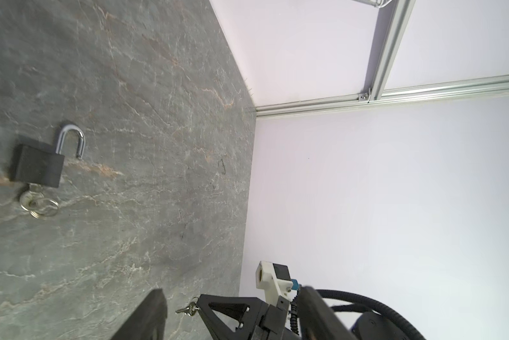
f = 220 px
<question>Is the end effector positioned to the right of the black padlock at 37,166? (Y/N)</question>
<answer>Y.</answer>
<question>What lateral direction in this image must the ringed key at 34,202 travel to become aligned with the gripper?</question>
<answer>Right.</answer>
